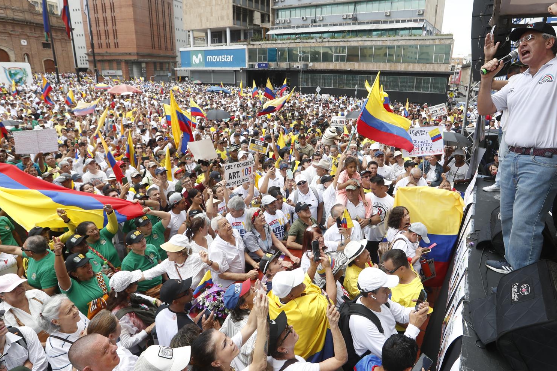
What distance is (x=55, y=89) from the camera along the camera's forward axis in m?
33.6

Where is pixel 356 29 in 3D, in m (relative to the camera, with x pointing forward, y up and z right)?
(44.35, 20.95, 10.44)

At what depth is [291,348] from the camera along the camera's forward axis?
2797mm

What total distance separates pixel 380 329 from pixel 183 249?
2.46 meters

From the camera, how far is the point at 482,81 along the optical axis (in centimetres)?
274

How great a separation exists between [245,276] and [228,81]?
51526 millimetres

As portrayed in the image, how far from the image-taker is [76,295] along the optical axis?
4.02 metres

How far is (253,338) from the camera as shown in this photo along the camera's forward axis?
10.2ft

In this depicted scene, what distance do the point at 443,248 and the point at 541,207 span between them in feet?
9.18

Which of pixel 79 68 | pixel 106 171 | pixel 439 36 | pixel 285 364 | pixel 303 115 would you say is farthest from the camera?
pixel 79 68

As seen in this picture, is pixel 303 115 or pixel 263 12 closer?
pixel 303 115

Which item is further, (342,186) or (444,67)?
(444,67)

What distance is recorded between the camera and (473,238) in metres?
3.55

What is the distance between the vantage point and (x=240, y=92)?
1477 inches

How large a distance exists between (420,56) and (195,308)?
40594 millimetres

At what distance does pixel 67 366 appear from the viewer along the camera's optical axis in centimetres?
321

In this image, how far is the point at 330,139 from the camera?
9.60 m

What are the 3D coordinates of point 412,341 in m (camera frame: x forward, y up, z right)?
(2.65, -1.18, 1.02)

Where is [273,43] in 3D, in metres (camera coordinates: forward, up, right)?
(46.77, 19.84, -0.71)

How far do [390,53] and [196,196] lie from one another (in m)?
39.1

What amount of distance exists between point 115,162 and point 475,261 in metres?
7.24

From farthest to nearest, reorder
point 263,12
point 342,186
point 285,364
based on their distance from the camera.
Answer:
point 263,12
point 342,186
point 285,364

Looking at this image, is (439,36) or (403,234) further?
(439,36)
